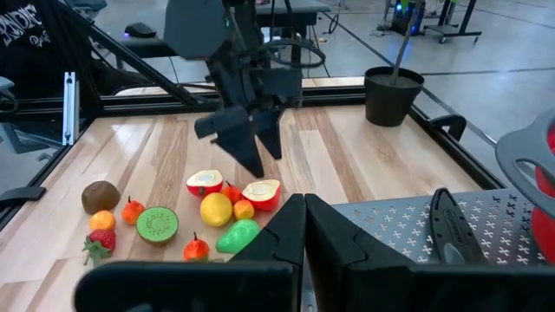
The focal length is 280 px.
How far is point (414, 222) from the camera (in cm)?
22.8
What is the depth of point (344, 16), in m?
5.523
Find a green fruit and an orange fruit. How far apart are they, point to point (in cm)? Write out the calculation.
Green fruit: at (241, 233), depth: about 35.9 cm
Orange fruit: at (102, 220), depth: about 36.9 cm
Offset across the image: about 18.6 cm
Depth offset = 36.9 - 35.9 = 1.0 cm
Straight-line distance = sqrt(offset across the image^2 + depth offset^2) = sqrt(18.6^2 + 1.0^2) = 18.6 cm
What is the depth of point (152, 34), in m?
0.959
